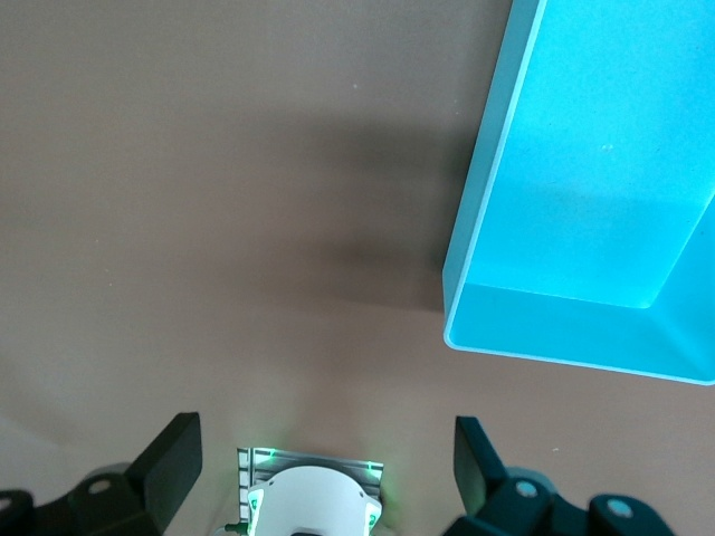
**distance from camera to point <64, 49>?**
13.9 in

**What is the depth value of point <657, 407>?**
19.9 in

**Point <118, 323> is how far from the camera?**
19.0 in

